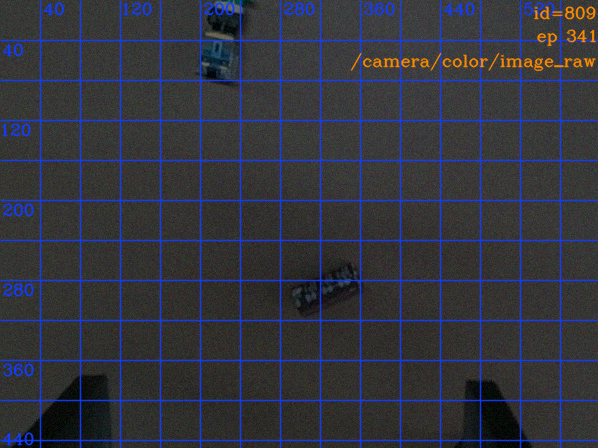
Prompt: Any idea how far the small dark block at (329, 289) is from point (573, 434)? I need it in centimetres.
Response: Somewhere around 28.7 cm.

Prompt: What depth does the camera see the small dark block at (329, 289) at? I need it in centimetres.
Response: Somewhere near 56.2 cm.

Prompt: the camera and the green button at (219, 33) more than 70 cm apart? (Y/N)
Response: N

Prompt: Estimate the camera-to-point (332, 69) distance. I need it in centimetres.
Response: It's about 54.1 cm away.

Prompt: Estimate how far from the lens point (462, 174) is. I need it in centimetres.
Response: The depth is 55.1 cm.

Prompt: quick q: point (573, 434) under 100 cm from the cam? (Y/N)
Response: Y

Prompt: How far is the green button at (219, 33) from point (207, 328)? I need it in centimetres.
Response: Roughly 28.0 cm.

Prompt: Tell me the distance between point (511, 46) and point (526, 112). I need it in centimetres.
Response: approx 6.1 cm

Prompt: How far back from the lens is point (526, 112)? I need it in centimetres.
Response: Roughly 53.5 cm from the viewpoint.

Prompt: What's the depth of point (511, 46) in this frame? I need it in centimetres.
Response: About 52.3 cm.

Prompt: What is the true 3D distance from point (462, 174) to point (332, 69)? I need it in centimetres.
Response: They're about 15.4 cm apart.

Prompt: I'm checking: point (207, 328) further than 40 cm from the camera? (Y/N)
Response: Y

